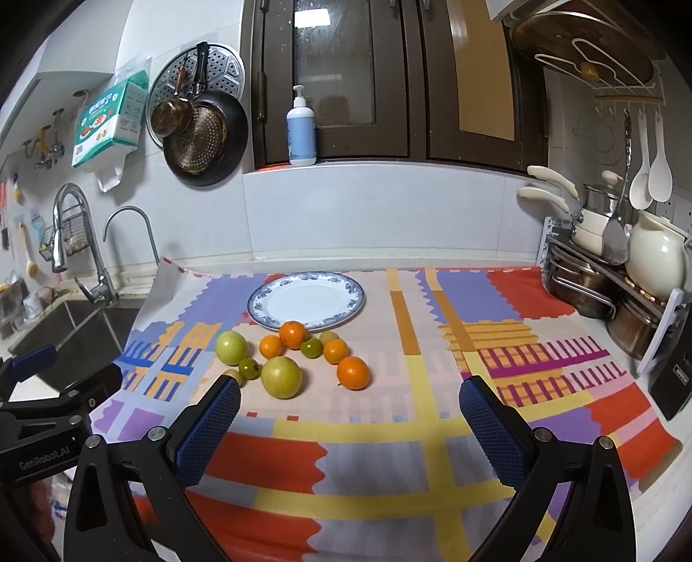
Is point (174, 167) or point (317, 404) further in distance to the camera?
point (174, 167)

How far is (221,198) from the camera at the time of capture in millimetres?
533

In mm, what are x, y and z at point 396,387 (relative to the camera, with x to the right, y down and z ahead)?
(57, 110, 312)

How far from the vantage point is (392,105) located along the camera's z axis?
1.592 feet

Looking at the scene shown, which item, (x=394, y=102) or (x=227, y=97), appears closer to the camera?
(x=227, y=97)

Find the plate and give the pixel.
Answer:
[306,321]

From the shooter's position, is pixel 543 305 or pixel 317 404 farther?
pixel 543 305

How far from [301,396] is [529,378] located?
309mm

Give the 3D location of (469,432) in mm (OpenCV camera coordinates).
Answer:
(129, 147, 242)

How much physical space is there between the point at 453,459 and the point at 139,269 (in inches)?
34.60

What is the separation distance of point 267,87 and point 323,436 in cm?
69.6

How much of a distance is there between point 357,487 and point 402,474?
4.4cm

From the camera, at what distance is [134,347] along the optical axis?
1.219ft

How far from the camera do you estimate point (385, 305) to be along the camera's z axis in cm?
48.8

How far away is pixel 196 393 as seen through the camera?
29.6cm

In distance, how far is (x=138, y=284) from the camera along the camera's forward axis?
62.3 centimetres

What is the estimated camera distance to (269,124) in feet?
1.675

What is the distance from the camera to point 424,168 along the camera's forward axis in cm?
49.7
